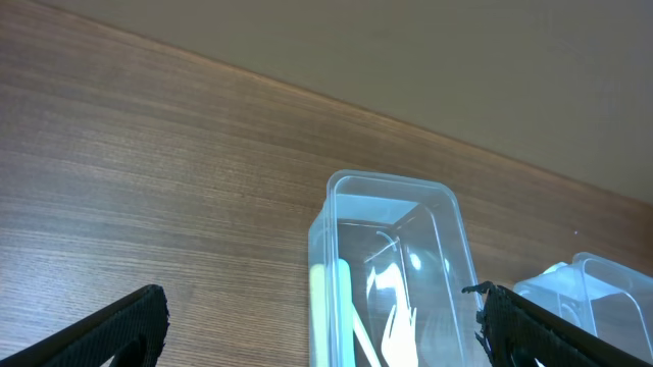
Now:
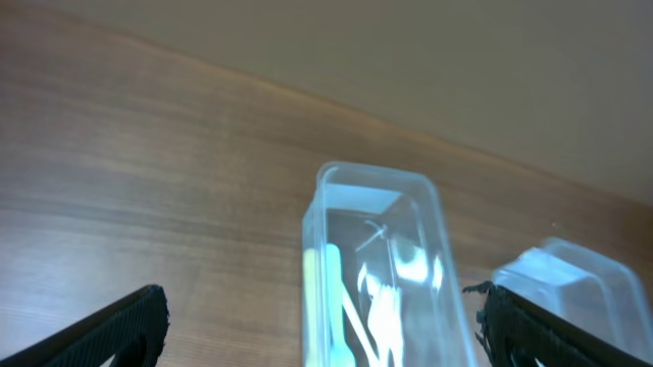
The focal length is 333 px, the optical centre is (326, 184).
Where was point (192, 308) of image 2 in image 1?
[186, 332]
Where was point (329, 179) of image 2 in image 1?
[340, 189]
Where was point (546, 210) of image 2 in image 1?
[569, 217]
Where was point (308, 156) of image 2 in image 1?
[314, 160]
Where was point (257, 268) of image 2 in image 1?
[258, 286]
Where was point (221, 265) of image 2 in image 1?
[219, 283]
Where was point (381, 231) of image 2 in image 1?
[393, 243]
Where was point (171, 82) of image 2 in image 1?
[166, 79]
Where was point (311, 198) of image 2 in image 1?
[320, 208]
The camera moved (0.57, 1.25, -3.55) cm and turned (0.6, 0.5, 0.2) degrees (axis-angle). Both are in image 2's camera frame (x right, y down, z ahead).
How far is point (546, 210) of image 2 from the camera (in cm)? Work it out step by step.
Match in image 1: (569, 217)
Lens distortion: small
Corrected for the turn = (569, 217) rotated by (-0.6, -0.5, -0.2) degrees = (565, 219)
Shift in x = 565 - 546 = 19 px
Pixels from centre = 565 - 326 = 239 px
Depth = (focal length * move right - pixels from centre * move ahead) / shift = (333 * 0.57 - 239 * (-3.55)) / 19 = (189.81 - (-848.45)) / 19 = 1038.26 / 19 = 54.6 cm
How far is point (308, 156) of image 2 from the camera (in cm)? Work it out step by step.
Match in image 1: (314, 160)
Lens distortion: small
Corrected for the turn = (314, 160) rotated by (-0.6, -0.5, -0.2) degrees = (311, 164)
Shift in y = 164 - 156 = 8 px, too small to triangulate
Estimated depth ≈ 44.6 cm
